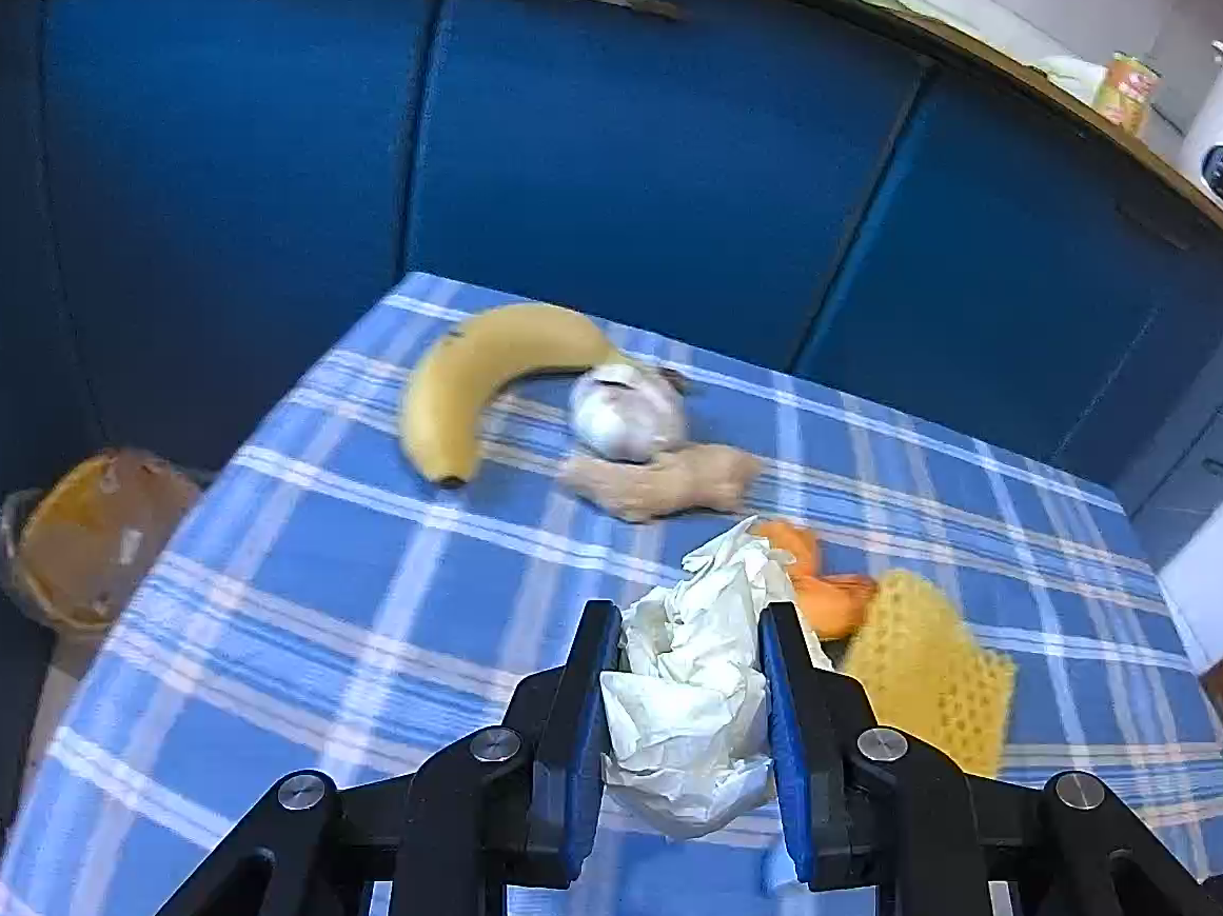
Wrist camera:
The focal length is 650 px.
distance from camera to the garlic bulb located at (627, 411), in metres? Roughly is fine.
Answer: The garlic bulb located at (627, 411) appears at a camera distance of 0.30 m.
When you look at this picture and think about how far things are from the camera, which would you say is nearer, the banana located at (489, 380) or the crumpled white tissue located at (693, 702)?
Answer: Comparing the banana located at (489, 380) with the crumpled white tissue located at (693, 702), the nearer to the camera is the crumpled white tissue.
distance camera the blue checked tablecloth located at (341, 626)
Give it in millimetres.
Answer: Looking through the camera, the blue checked tablecloth located at (341, 626) is about 203 mm away.
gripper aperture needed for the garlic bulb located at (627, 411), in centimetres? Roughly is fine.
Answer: In reality, the garlic bulb located at (627, 411) is 5 cm wide.
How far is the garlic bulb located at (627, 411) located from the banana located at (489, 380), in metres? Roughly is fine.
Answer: Going straight from the garlic bulb located at (627, 411) to the banana located at (489, 380) covers 0.07 m.
